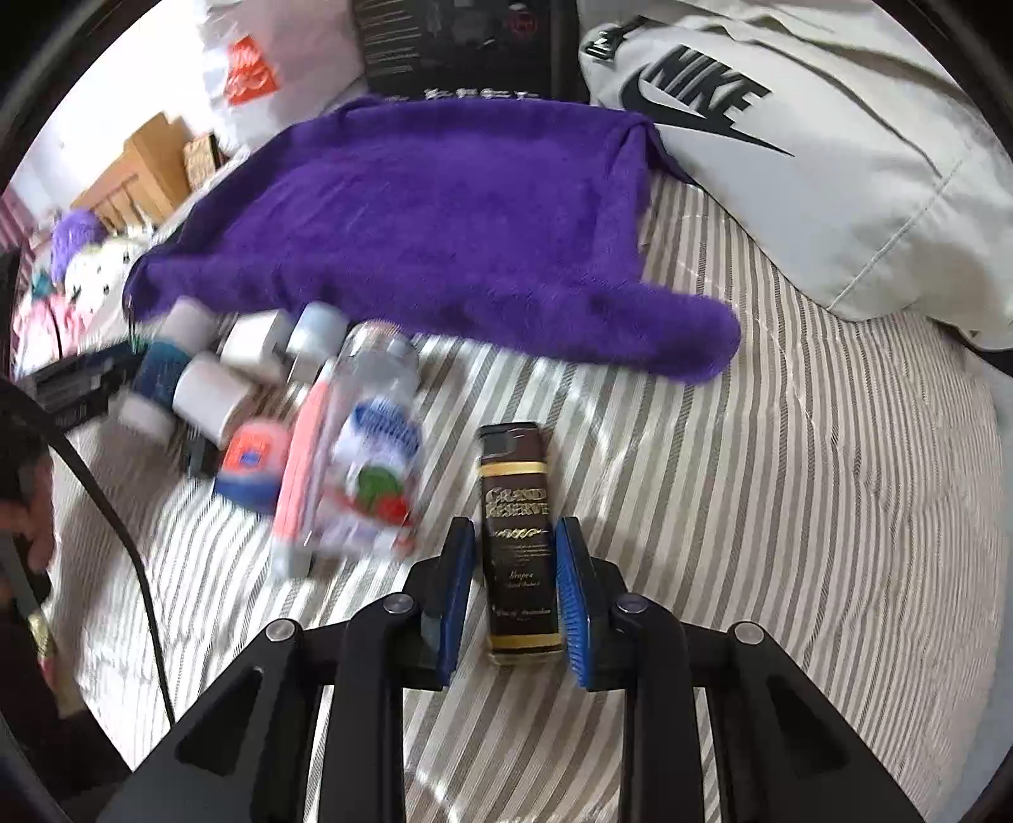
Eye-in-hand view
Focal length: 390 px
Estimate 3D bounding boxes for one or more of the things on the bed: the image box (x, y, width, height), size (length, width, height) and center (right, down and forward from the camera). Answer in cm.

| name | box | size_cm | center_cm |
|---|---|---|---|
| clear plastic bottle | [306, 322, 116, 233] | [8.0, 3.1, 2.9] | [-4.3, 0.9, 12.8] |

